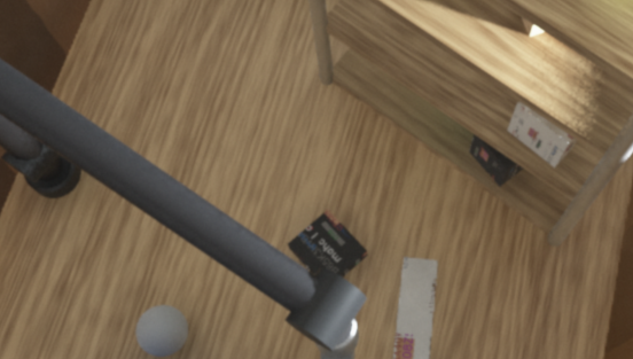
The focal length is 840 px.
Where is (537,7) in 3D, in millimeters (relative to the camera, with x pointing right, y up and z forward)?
(201, 157, 755)

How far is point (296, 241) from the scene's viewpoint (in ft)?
3.788

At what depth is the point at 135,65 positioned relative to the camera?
1294 millimetres

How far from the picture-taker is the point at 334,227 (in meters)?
1.157

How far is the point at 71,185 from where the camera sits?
121.6 cm

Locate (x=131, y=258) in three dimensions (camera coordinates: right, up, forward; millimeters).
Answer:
(-257, -110, 1192)

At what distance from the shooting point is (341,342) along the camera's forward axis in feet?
2.810

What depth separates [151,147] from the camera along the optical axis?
49.09 inches

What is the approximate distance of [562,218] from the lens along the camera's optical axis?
106.2 centimetres

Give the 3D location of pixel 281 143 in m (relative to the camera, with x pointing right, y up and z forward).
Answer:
(-0.050, 0.052, 1.235)

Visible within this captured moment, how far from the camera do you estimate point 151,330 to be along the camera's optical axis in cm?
108.8

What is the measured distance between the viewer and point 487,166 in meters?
1.163
